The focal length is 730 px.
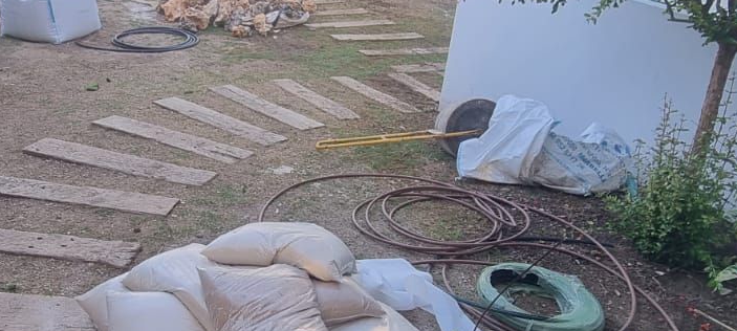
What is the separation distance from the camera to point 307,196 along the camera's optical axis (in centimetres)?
430

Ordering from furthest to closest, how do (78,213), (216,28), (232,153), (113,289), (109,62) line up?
1. (216,28)
2. (109,62)
3. (232,153)
4. (78,213)
5. (113,289)

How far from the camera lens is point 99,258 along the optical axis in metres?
3.39

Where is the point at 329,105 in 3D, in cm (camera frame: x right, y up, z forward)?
(-36, 50, 609)

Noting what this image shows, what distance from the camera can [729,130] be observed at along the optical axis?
4.25m

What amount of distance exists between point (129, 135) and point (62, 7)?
2.71 meters

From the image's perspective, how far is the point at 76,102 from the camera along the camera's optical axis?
551 centimetres

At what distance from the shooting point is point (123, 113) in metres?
5.37

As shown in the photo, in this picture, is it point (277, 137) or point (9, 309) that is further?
point (277, 137)

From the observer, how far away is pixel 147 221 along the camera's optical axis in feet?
12.5

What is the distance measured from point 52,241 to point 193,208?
2.65ft

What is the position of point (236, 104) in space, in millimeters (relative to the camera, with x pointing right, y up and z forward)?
(-1108, 501, 5873)

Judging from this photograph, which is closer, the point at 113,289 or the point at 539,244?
the point at 113,289

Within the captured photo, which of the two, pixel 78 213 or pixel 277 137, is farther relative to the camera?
pixel 277 137

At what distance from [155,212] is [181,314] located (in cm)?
157

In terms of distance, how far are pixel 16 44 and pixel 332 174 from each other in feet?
13.7

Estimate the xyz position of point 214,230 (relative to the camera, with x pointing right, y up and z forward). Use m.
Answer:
(-0.83, -0.35, 3.77)

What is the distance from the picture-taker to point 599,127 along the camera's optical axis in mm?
4820

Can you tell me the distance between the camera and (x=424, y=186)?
14.9 feet

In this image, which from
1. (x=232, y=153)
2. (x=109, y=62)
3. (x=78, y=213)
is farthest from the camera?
(x=109, y=62)

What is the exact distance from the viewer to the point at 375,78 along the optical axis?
700 cm

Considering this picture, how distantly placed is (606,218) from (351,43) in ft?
14.5

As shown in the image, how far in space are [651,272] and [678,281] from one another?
0.12m
